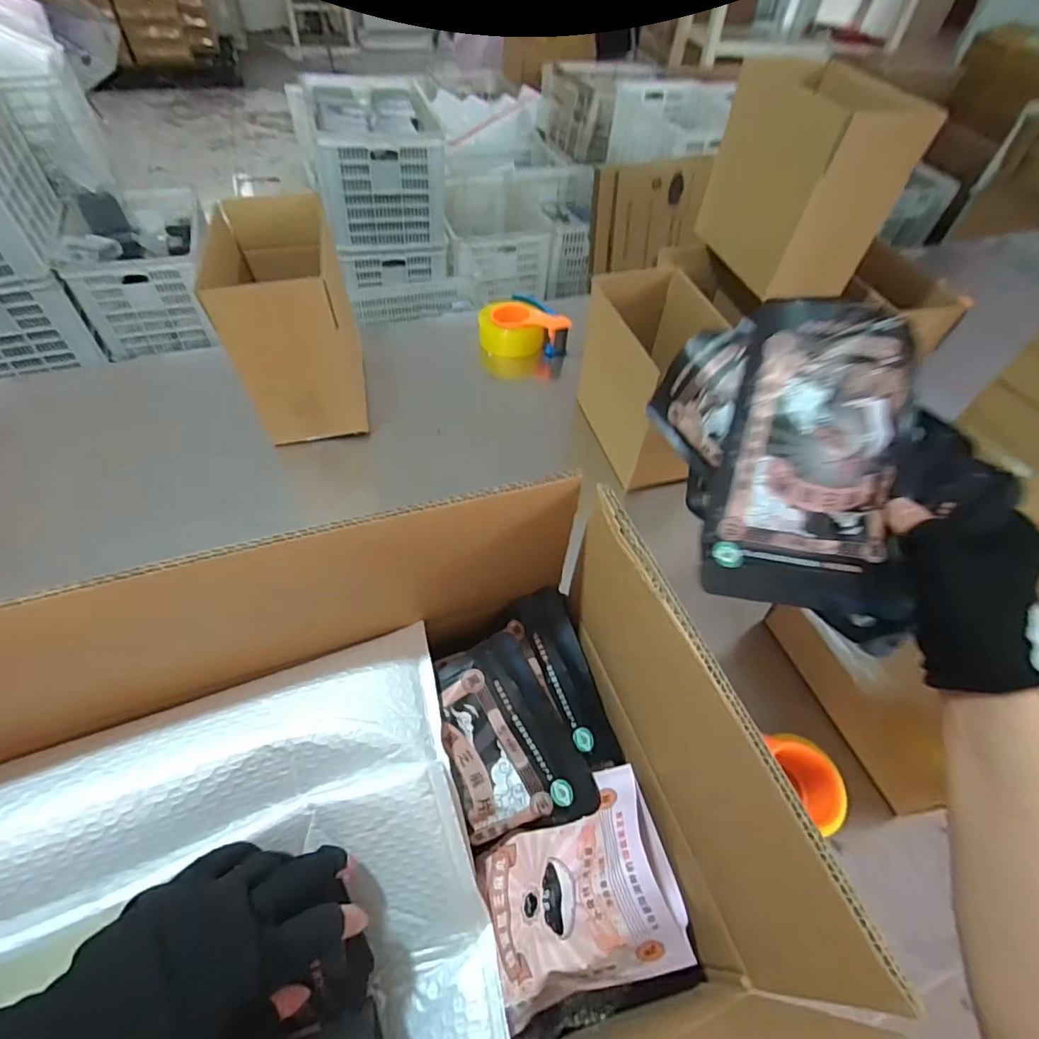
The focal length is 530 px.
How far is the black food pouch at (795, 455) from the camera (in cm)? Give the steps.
Opposite edges: (832, 299), (793, 606)
Actual span: about 19.9 cm
Span in the image = sqrt((832 - 793)^2 + (606 - 299)^2) = 309 px
Depth = focal length * actual span / span in the image = 530 * 19.9 / 309 = 34.1 cm
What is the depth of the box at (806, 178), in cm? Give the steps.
Opposite edges: (858, 69), (755, 296)
Actual span: about 33.4 cm
Span in the image = sqrt((858 - 755)^2 + (296 - 69)^2) = 249 px
Depth = focal length * actual span / span in the image = 530 * 33.4 / 249 = 71.1 cm
